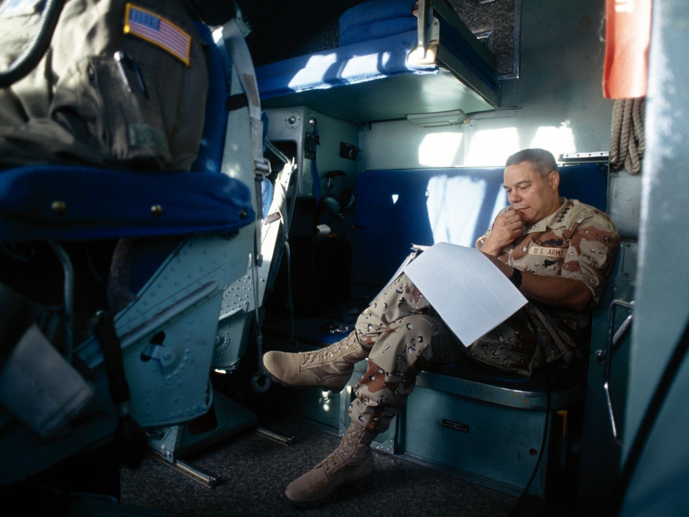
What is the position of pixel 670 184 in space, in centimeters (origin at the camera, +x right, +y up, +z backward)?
(33, 7, -42)

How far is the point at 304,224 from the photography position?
3.07 metres

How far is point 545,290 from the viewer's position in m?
1.50

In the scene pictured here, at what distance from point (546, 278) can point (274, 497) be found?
1225mm

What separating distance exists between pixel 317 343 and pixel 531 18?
2.29 meters

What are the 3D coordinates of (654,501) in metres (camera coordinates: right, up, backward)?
(0.35, -0.27, -0.47)

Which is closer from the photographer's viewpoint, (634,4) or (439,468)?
(634,4)

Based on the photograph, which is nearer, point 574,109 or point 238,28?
point 238,28

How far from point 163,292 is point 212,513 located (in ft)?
2.90

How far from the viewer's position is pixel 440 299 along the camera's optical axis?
1421 mm

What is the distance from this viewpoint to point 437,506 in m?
1.45

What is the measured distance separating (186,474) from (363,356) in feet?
2.58

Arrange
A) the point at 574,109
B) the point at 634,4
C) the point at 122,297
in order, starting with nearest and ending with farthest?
the point at 634,4
the point at 122,297
the point at 574,109

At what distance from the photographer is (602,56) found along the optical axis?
2374mm

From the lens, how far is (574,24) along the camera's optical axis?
96.9 inches

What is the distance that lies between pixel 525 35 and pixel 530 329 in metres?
1.98

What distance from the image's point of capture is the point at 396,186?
2.58m

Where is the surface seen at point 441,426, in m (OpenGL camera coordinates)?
(0.37, -0.65, -1.65)

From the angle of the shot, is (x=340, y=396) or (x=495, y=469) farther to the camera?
(x=340, y=396)

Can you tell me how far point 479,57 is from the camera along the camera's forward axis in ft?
7.69

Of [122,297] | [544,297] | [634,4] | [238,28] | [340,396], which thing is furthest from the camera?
[340,396]

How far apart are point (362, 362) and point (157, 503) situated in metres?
0.86

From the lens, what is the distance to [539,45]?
2.55 m
